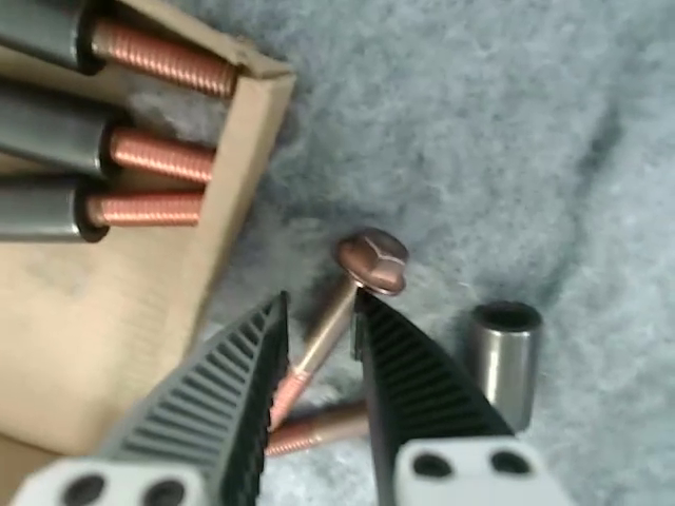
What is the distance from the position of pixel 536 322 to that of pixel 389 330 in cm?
4.5

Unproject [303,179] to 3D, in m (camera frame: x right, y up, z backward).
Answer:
(-0.009, 0.020, -0.123)

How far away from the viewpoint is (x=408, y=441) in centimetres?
8.1

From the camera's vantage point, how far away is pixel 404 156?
11.9 cm

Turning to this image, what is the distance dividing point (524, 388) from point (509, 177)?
5.8 cm

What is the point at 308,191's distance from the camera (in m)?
0.124

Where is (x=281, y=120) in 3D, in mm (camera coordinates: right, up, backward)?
(-14, 33, -115)

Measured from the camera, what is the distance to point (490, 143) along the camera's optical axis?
0.383 ft

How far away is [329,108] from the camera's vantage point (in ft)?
0.378

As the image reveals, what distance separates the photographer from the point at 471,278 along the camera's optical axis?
0.131m

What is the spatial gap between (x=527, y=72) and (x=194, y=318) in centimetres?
9.3

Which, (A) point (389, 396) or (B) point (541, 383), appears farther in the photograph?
(B) point (541, 383)

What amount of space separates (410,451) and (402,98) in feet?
0.258

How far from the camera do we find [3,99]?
104mm

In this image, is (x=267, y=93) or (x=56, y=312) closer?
(x=267, y=93)

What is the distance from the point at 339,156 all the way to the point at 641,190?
2.99 inches

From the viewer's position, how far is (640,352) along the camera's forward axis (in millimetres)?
137

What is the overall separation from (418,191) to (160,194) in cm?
6.4

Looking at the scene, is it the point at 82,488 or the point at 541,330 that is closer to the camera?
the point at 82,488

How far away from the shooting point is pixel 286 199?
126 mm

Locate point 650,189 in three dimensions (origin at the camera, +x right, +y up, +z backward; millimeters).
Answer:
(77, 17, -119)
